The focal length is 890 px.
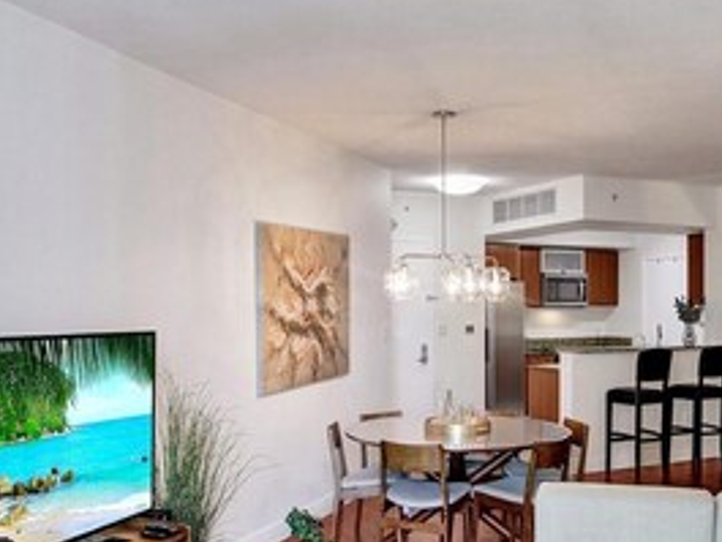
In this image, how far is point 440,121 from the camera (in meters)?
5.43

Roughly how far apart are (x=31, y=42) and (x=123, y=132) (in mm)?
635

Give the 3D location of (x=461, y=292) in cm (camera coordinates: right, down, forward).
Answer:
(67, 15, 583)

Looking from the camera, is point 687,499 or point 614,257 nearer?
point 687,499

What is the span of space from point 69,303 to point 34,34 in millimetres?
1100

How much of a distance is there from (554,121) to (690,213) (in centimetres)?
328

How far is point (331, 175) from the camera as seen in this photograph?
6.30m

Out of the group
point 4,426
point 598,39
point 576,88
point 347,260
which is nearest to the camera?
point 4,426

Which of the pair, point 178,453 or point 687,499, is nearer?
point 687,499

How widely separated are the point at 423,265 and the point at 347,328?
2.36 m

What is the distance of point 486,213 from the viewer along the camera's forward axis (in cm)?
885

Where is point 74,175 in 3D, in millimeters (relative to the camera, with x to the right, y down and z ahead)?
(-1212, -401, 3897)

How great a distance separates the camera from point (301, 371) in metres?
5.77

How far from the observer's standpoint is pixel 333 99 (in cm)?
494

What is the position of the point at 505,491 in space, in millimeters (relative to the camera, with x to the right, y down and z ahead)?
(798, 1215, 4808)

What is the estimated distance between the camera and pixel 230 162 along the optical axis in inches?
200

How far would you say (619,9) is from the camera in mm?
3456

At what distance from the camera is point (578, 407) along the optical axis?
741 centimetres

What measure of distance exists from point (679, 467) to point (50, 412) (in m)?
6.21

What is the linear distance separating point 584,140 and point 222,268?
2643mm

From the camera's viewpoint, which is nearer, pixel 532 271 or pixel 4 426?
pixel 4 426

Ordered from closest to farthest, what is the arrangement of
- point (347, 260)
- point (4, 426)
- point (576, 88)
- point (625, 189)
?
point (4, 426), point (576, 88), point (347, 260), point (625, 189)

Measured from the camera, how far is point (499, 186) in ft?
27.0
